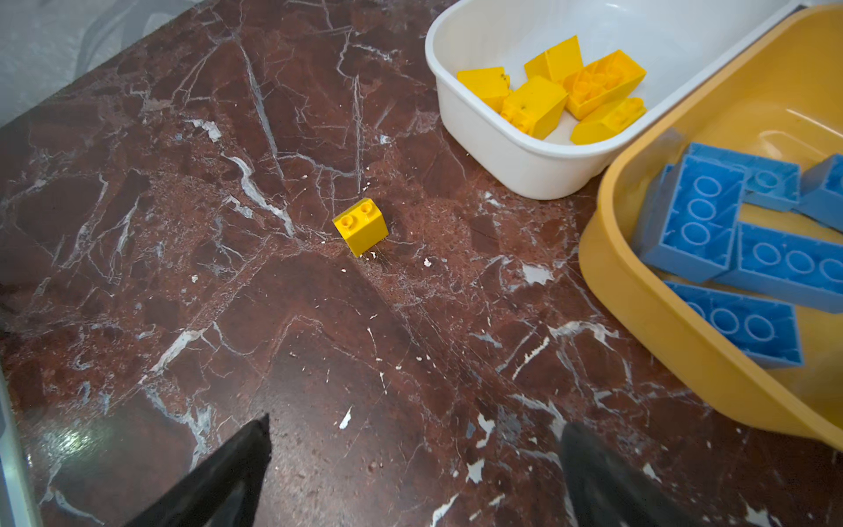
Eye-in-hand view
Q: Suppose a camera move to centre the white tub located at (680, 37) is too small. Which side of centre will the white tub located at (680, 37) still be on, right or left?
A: right
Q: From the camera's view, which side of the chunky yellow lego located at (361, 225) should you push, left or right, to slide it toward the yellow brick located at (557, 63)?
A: left
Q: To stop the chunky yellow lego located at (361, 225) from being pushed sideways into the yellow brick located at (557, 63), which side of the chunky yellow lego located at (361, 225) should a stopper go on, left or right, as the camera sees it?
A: right
